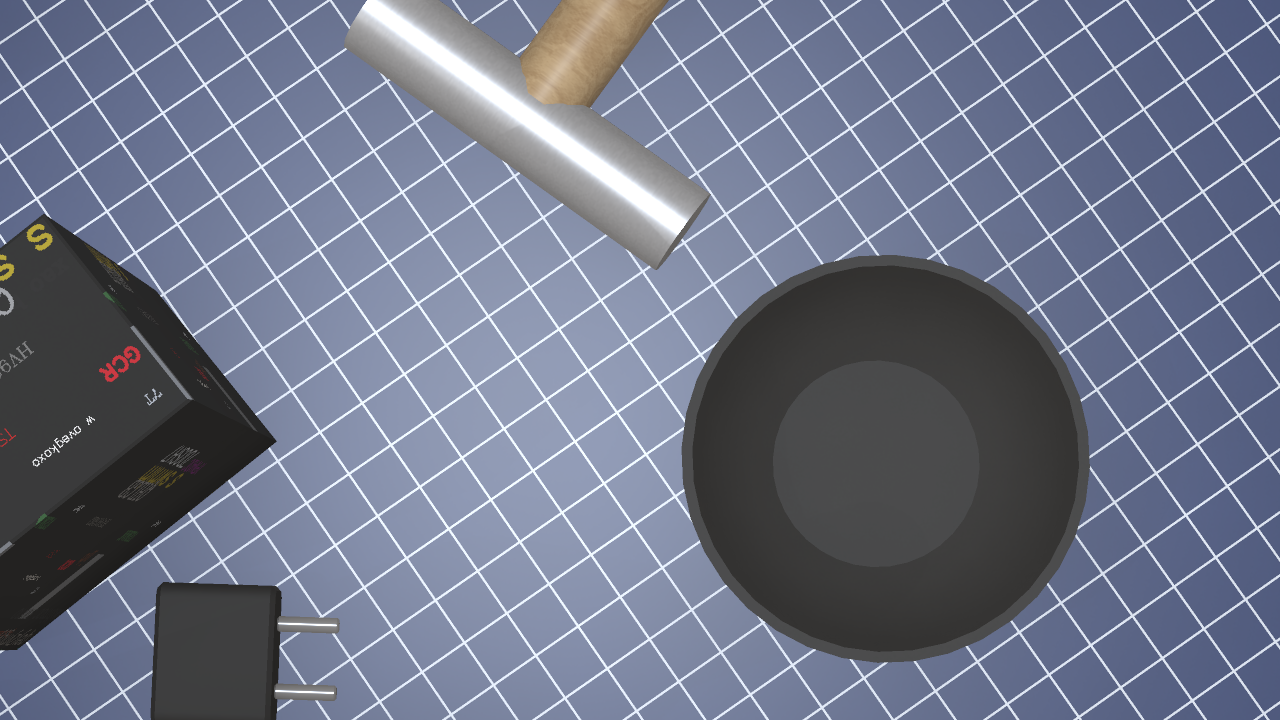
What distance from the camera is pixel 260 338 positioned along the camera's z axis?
33.60 inches

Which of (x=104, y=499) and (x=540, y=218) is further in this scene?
(x=540, y=218)

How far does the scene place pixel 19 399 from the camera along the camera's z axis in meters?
0.69

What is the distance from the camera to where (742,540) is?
831mm

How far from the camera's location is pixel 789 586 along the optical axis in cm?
83.1

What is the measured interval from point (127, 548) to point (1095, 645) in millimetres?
276

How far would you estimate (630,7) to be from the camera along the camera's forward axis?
83.8 cm

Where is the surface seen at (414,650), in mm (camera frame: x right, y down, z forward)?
(-64, 83, 846)

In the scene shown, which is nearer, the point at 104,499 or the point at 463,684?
the point at 104,499

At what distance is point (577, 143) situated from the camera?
0.83 m

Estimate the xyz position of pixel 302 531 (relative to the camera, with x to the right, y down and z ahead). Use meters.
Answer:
(-0.097, 0.049, 0.849)

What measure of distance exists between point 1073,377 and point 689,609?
129 mm

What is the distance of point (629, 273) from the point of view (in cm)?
85.5

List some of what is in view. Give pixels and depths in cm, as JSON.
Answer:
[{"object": "charger", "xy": [225, 652], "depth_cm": 82.8}]

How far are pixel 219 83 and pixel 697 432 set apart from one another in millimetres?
176

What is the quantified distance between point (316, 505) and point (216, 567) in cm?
3.4

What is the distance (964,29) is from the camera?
0.86 metres

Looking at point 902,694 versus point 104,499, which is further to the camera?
point 902,694
